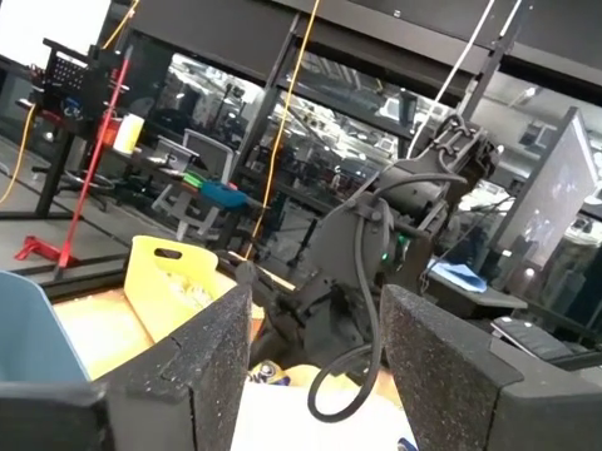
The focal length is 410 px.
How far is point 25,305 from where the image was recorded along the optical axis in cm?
30.6

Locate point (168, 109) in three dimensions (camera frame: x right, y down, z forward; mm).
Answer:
(-1180, -1031, 3544)

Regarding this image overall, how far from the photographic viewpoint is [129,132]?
6.800ft

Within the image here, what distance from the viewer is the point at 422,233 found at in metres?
0.38

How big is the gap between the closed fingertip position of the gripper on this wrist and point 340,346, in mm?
283

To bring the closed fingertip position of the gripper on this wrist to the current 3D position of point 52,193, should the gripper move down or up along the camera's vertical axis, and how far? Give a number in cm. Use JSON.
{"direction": "up", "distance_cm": 22.4}

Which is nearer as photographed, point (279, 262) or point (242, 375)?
point (242, 375)

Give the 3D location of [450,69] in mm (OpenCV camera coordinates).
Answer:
(1093, -1147, 3047)

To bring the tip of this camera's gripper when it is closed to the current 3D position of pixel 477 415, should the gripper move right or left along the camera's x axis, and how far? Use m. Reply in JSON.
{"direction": "right", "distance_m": 0.024}

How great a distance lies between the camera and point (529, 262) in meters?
1.25

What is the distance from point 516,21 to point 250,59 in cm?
195.9

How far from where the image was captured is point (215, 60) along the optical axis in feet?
10.82

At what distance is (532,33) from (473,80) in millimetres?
466

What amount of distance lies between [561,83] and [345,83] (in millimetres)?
1577

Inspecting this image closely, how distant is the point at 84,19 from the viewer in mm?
3030

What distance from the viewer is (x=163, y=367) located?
0.199ft

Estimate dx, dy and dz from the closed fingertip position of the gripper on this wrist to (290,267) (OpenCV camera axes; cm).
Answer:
(-10.5, 35.0, 347.3)

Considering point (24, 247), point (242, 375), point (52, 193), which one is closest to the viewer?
point (242, 375)

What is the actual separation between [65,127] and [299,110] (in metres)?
1.95

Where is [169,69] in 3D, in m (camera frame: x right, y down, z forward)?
(-1.154, -1.369, 3.496)

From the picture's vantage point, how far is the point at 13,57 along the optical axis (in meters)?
3.14

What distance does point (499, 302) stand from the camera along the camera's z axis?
1.21 meters

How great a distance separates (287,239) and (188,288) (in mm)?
2994

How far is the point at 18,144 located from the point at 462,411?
13.726 feet

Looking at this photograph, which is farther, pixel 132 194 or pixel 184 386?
pixel 132 194

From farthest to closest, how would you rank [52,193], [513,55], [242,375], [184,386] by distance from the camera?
[513,55] > [52,193] > [242,375] > [184,386]

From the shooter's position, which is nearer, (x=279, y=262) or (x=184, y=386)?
(x=184, y=386)
